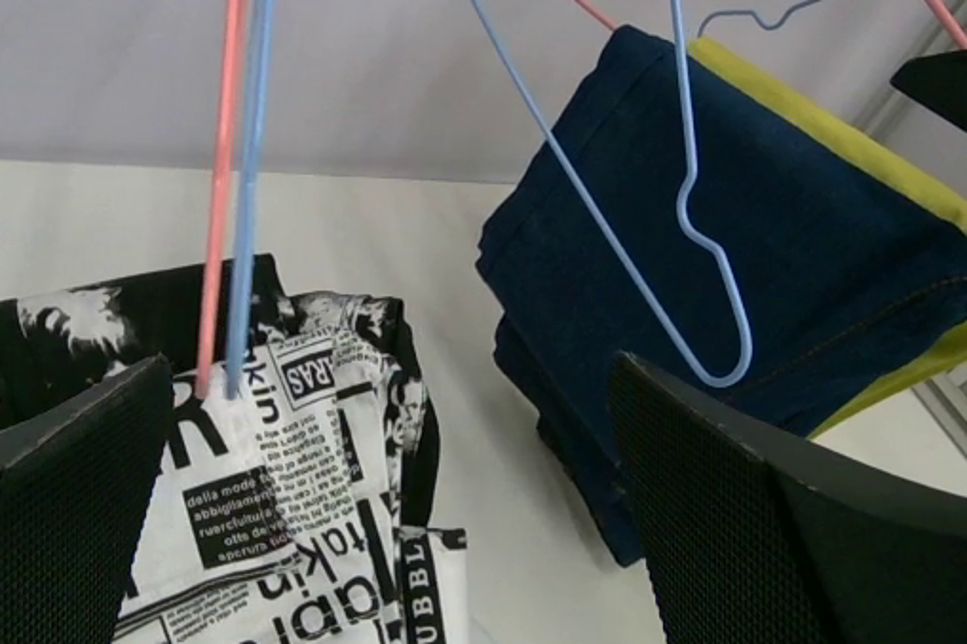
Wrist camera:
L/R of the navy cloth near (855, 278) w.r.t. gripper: right
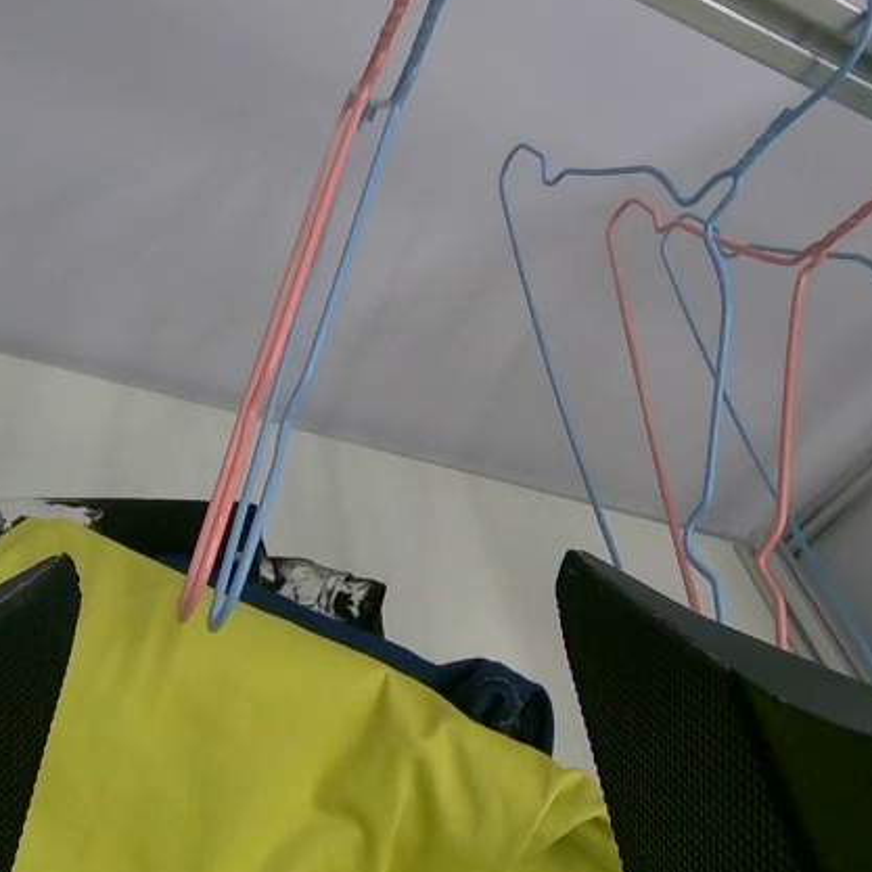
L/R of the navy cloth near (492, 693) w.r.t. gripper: right
